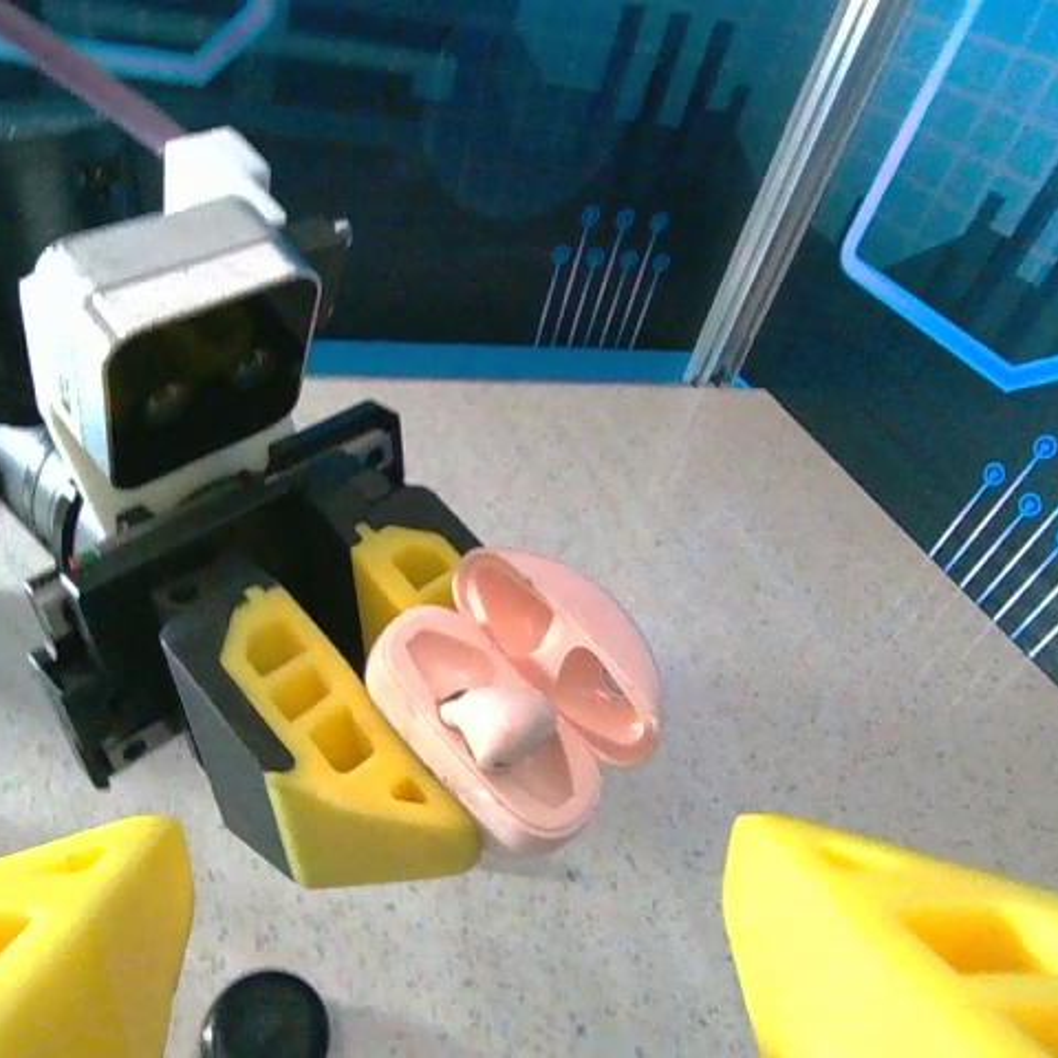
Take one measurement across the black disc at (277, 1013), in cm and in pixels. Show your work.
True size ≈ 4.7 cm
Edge pixels: (206, 1013), (327, 1013)
Size in the image = 327 − 206 = 121 px
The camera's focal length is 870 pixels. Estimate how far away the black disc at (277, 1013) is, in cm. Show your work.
Distance = focal length × true size ÷ size in the image = 870 × 4.7 ÷ 121 = 33.8 cm
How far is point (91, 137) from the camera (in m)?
0.202
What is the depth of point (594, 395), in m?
0.804
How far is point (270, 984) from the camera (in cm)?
34.3
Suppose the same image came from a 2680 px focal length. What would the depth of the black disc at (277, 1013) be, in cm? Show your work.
Distance = focal length × true size ÷ size in the image = 2680 × 4.7 ÷ 121 = 104.1 cm
